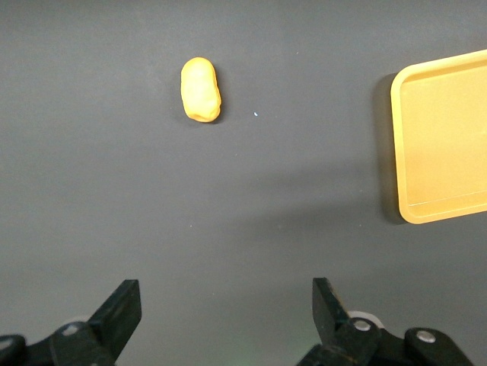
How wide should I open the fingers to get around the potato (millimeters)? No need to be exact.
Approx. 56 mm
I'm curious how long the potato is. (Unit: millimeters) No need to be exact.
Approx. 94 mm
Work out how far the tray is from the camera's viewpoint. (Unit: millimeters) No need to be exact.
Approx. 500 mm
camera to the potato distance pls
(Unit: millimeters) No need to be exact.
Approx. 430 mm
